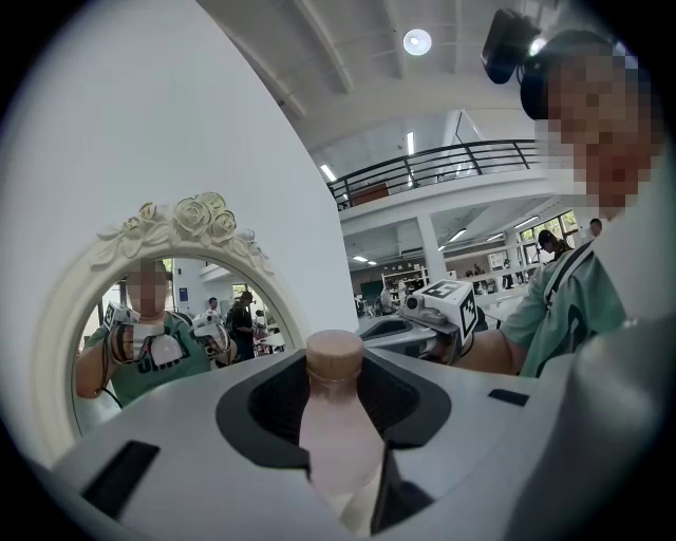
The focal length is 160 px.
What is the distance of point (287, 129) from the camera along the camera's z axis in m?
0.595

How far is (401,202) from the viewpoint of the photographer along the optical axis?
8.205 ft

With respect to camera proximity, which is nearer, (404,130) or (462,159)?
(462,159)

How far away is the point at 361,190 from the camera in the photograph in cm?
305.6

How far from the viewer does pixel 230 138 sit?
273 mm

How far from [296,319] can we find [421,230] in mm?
2622

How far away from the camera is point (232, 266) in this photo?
0.275 meters

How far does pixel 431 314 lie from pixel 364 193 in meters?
3.287

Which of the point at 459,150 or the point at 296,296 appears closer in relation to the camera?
the point at 296,296

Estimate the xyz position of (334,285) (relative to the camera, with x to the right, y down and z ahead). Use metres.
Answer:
(-0.006, 0.066, 0.723)

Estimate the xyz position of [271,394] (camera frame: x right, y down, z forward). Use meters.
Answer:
(-0.032, 0.063, 0.066)

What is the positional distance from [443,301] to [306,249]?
0.441 m

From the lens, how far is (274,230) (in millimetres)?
384

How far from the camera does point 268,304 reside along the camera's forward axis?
1.186ft

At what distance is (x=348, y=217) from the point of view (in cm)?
285.1

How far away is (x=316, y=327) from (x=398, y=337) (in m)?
0.356

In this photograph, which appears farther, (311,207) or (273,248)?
(311,207)

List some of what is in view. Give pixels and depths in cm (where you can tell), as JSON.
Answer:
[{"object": "rose-topped mirror", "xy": [194, 220]}, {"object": "curved white panel", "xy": [158, 127]}, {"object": "railed mezzanine", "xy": [445, 163], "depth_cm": 255.2}]
